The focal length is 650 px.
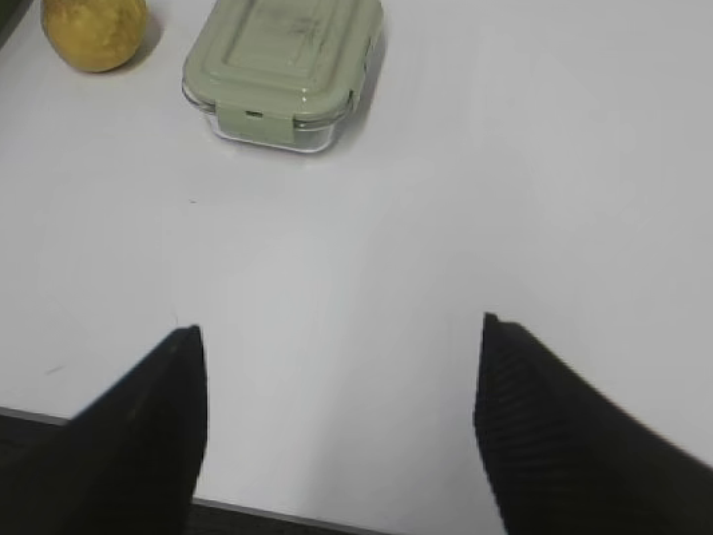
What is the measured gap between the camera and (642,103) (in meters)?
0.456

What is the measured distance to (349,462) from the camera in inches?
12.93

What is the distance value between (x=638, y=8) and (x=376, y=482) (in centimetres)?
41.3

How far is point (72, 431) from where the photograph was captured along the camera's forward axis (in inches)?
3.32

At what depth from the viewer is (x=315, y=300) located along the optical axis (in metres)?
0.372

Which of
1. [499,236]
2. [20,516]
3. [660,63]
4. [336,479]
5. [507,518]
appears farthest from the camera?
[660,63]

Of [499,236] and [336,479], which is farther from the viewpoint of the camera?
[499,236]

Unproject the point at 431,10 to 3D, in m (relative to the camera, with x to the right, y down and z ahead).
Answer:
(0.058, -0.199, 0.501)

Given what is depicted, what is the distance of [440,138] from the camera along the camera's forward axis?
0.436m

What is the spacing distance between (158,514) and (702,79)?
0.496 meters

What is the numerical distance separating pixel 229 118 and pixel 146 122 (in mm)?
86

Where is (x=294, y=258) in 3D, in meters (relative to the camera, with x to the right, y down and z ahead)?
(-0.036, -0.005, 0.386)

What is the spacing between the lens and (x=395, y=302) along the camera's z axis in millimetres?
373

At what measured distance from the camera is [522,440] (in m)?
0.099

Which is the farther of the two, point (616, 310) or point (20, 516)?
point (616, 310)

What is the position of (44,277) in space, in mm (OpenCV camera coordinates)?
(-177, 6, 375)

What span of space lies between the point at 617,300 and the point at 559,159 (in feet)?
0.341

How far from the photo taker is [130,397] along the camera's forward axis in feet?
0.300

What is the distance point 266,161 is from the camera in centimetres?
42.2

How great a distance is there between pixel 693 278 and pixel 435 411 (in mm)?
175

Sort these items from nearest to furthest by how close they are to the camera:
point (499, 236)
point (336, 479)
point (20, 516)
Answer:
point (20, 516) < point (336, 479) < point (499, 236)

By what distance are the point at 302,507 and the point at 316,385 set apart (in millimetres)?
59

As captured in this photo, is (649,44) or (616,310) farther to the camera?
(649,44)
